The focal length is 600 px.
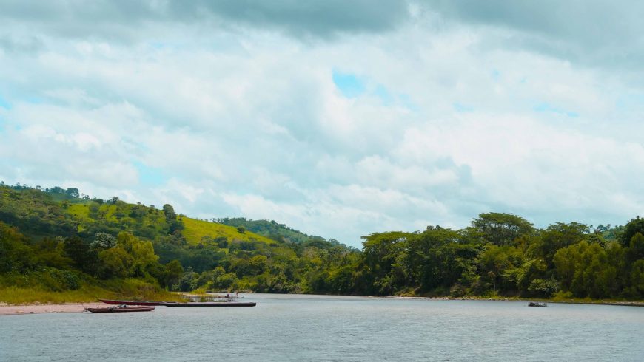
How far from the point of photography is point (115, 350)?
5469cm

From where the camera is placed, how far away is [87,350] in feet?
177

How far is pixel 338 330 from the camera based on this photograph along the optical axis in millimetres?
76312

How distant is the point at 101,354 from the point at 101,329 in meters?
23.1

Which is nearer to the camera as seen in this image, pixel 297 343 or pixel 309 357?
pixel 309 357

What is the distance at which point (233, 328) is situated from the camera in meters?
79.0

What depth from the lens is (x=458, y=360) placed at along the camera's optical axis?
51500mm

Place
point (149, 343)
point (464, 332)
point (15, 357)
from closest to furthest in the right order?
1. point (15, 357)
2. point (149, 343)
3. point (464, 332)

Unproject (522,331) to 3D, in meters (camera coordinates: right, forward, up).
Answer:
(25.19, 75.38, -18.88)

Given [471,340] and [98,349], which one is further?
[471,340]

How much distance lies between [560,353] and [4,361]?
47303 millimetres

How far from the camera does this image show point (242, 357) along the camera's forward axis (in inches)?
2051

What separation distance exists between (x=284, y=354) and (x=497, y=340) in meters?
25.7

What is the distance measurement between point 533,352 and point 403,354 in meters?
12.5

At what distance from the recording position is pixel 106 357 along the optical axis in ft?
166

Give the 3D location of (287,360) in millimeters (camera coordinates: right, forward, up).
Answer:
(-2891, 50500, -15075)

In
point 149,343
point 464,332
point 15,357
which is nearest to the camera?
point 15,357

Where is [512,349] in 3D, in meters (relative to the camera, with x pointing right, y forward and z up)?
(18.66, 58.88, -16.49)

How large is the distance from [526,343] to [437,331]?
569 inches

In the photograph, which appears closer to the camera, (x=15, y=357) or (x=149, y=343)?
(x=15, y=357)

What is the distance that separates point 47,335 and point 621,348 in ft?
192

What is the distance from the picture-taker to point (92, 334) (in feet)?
220

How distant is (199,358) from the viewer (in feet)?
167
